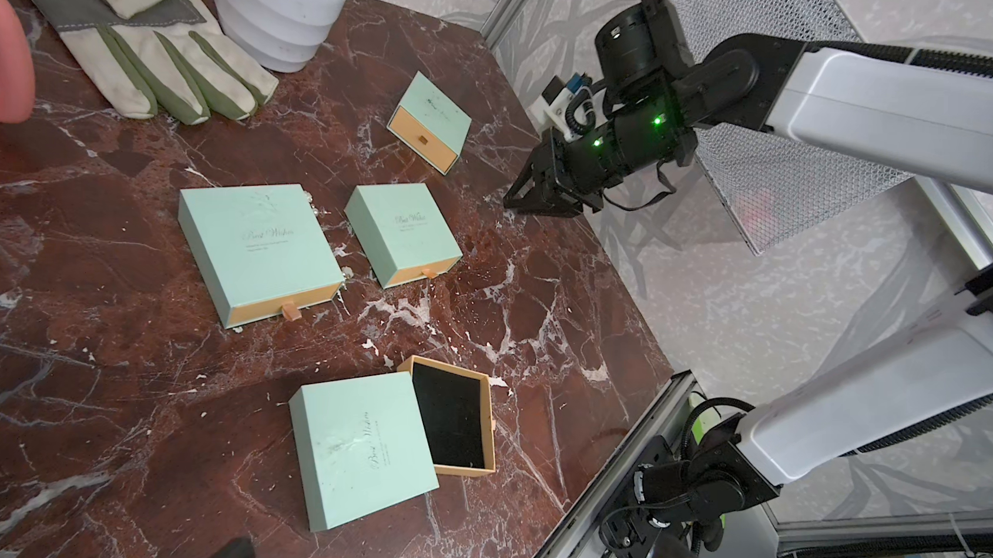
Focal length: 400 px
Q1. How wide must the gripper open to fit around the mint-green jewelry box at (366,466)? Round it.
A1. approximately 10 centimetres

